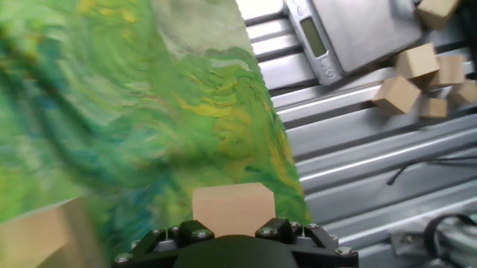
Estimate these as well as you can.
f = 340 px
A gripper closing on the plain light-tan wooden cube located at (x=396, y=96) needs an opening of about 3.7 cm.
